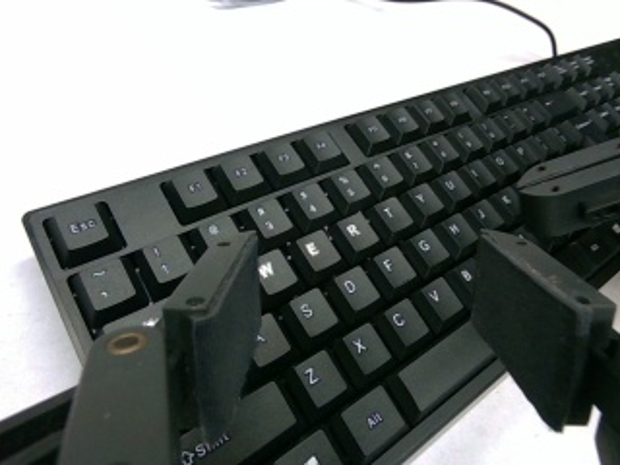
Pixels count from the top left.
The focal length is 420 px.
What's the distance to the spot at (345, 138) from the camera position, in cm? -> 19.0 centimeters
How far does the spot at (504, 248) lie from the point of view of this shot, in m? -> 0.087 meters
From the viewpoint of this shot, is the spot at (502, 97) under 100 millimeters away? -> No
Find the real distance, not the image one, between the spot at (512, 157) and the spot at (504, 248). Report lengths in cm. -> 14.2 centimeters
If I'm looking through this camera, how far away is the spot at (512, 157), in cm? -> 20.9 centimeters
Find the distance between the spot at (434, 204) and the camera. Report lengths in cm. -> 17.9 centimeters
